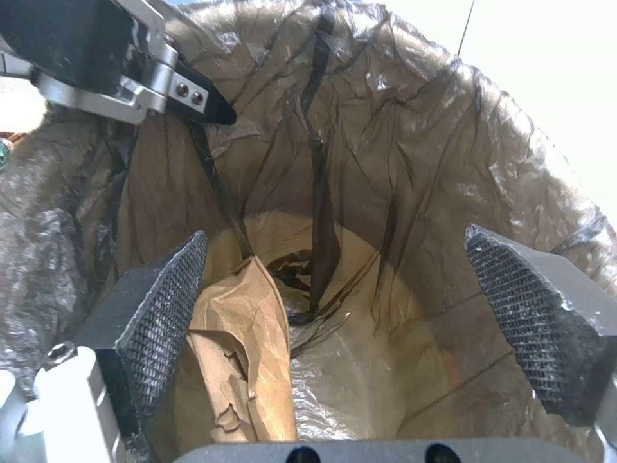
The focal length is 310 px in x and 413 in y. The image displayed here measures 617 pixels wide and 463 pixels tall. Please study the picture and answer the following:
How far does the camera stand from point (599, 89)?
729 millimetres

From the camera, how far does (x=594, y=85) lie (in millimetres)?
735

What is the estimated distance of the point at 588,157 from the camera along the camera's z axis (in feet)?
2.495

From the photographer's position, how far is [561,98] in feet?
2.578

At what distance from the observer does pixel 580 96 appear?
0.757 meters

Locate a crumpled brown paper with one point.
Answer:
(244, 341)

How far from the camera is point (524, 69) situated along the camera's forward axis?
839mm
